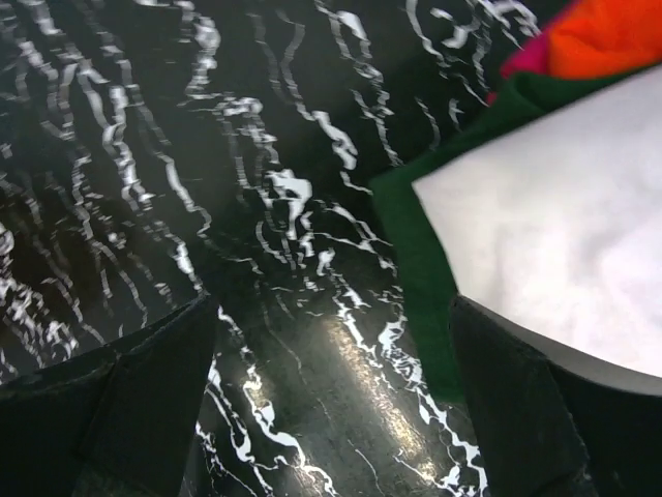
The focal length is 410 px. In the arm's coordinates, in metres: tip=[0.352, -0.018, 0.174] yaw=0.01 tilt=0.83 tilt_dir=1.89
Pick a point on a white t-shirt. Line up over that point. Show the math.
White t-shirt: pixel (559, 238)
Where the gripper would land: (403, 259)
Gap right in the image ≈ 0.093 m
Gap up in the image ≈ 0.020 m
Image right, in the arm's axes = (cos(yaw), sin(yaw)) = (cos(0.01), sin(0.01)) = (1.000, 0.010)
Image up, in the arm's axes = (-sin(yaw), cos(yaw)) = (-0.010, 1.000)
Move = gap right × image right + gap up × image up = 0.093 × (1.000, 0.010) + 0.020 × (-0.010, 1.000) = (0.093, 0.021) m
Goal = tip + move = (0.352, -0.018) + (0.093, 0.021) = (0.445, 0.003) m
Length of the move = √(0.093² + 0.021²) = 0.095 m
Already lined up (within 0.02 m)? 0.095 ≥ 0.02, so no
